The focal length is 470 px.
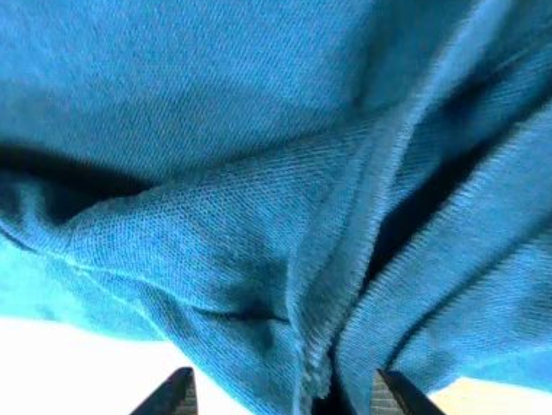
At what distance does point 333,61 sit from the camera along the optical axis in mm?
114

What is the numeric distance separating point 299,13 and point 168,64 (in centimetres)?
3.8

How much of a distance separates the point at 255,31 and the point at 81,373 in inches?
10.12

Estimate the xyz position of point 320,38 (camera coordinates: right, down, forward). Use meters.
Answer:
(0.011, -0.040, 0.112)

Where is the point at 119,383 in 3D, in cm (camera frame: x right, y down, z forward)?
(-9.5, 10.8, 28.8)

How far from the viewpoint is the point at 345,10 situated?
0.351ft

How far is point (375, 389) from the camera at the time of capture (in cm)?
9.2

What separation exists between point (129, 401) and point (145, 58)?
24.5 cm

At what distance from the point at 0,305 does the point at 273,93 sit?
0.663ft

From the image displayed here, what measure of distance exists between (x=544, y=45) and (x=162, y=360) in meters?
0.232

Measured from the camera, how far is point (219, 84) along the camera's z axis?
0.410ft

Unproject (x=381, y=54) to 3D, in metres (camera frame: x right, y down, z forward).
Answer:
(0.025, -0.035, 0.109)

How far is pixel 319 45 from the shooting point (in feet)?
0.370

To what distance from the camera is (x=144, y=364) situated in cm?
26.6

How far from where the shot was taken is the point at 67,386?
0.308 meters

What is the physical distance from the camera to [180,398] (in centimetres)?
7.7

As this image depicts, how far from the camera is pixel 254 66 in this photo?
0.120 meters
